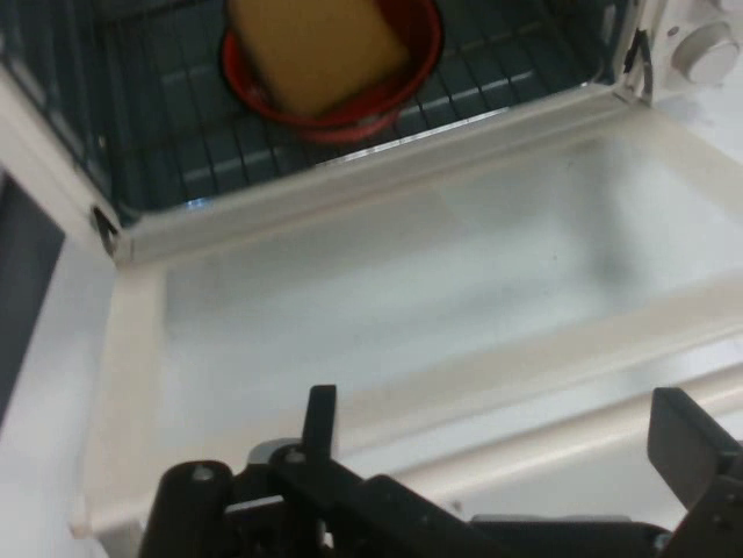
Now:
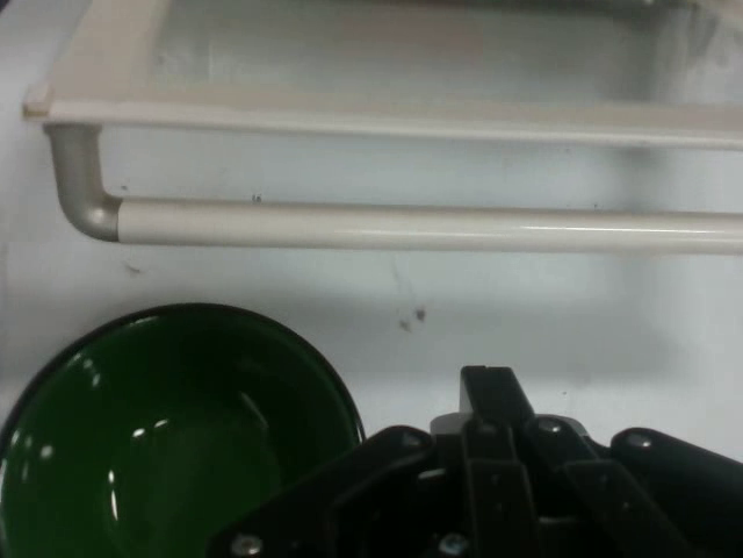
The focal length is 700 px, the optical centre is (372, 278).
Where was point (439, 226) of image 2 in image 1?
[437, 487]
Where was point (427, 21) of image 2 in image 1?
[390, 213]
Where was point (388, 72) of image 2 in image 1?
[369, 275]
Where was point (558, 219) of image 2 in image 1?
[539, 447]
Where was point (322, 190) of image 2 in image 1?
hidden
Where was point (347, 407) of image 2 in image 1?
out of view
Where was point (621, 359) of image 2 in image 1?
[655, 498]
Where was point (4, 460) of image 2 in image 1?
out of view
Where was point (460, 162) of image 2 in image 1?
[455, 341]
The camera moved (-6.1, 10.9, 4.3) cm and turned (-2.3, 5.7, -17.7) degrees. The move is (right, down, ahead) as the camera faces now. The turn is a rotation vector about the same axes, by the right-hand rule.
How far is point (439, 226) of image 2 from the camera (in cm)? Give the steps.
In image 1: (437, 487)
Lens distortion: small
With the camera's turn undone = (437, 487) rotated by (2.3, -5.7, 17.7) degrees = (306, 456)
Disparity in y = 456 - 226 = 230 px
Pixels from centre = 456 - 278 = 178 px
Depth = (focal length * move down - pixels from centre * move ahead) / disparity = (700 * 10.9 - 178 * 4.3) / 230 = (7630 - 765.4) / 230 = 6864.6 / 230 = 29.8 cm
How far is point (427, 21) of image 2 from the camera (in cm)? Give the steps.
In image 1: (390, 213)
Lens distortion: small
With the camera's turn undone = (390, 213) rotated by (2.3, -5.7, 17.7) degrees = (345, 183)
Disparity in y = 183 - 21 = 162 px
Pixels from centre = 183 - 278 = -95 px
Depth = (focal length * move down - pixels from centre * move ahead) / disparity = (700 * 10.9 - (-95) * 4.3) / 162 = (7630 - (-408.5)) / 162 = 8038.5 / 162 = 49.6 cm
